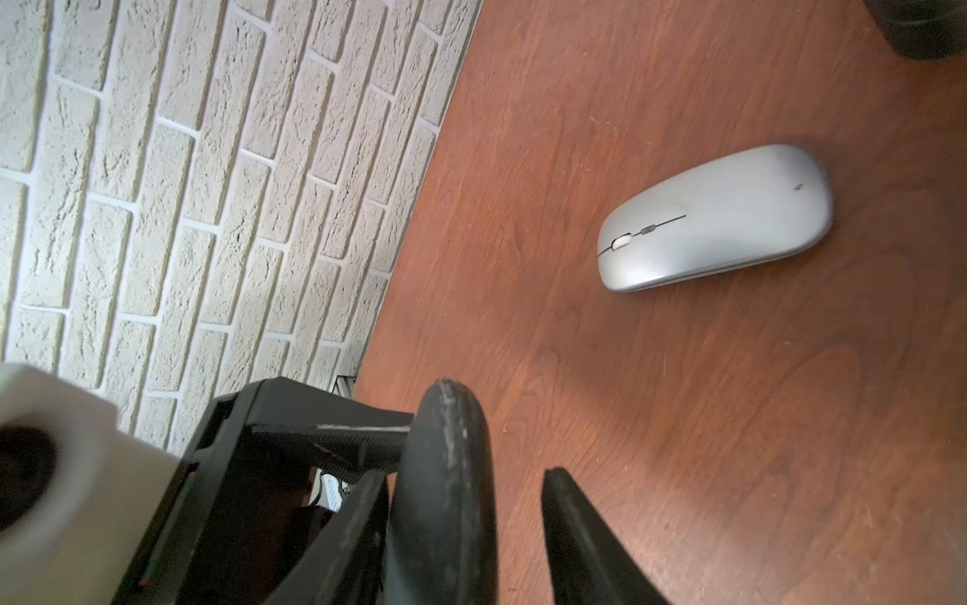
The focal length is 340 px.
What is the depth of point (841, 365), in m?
0.162
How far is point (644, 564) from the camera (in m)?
0.197
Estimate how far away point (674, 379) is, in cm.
21.2
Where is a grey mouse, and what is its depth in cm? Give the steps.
Location: (717, 220)
Edges: (699, 165), (724, 271)
Apparent size = √((724 − 699)² + (271 − 165)²) = 109 px
Actual size ≈ 5.9 cm
Distance = focal length × actual size ÷ apparent size = 340 × 5.9 ÷ 109 = 18.4 cm
